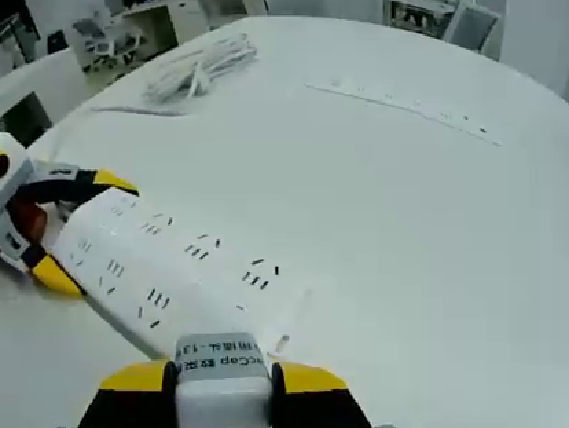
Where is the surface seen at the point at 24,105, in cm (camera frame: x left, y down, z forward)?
(167.0, -80.6, 125.9)

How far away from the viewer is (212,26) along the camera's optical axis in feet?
5.567

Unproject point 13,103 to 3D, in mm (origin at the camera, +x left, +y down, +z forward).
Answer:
(1576, -745, 1088)

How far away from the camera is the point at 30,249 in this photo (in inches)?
6.90

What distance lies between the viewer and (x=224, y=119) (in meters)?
0.349

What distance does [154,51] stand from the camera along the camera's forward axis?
2.843m

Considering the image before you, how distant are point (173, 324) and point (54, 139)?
45.1cm

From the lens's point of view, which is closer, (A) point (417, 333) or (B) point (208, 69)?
(A) point (417, 333)

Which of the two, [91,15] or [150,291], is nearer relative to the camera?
[150,291]

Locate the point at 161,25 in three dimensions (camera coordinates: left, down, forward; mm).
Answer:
(1250, -2199, 2589)

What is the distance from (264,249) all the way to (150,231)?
8.6 centimetres

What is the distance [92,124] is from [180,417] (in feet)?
1.571

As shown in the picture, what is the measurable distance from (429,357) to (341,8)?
109.0 cm

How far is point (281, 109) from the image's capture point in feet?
1.172

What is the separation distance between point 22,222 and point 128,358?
188mm

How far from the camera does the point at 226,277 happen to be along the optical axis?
6.86 inches

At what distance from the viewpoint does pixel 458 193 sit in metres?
0.253

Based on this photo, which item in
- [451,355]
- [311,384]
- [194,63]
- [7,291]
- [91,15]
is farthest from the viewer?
[91,15]

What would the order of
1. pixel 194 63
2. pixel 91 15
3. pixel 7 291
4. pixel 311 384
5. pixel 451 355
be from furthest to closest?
pixel 91 15 > pixel 194 63 > pixel 7 291 > pixel 451 355 > pixel 311 384

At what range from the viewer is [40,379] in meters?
0.137

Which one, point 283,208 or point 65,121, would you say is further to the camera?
point 65,121

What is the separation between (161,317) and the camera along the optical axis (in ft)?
0.524

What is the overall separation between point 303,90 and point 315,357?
13.81 inches
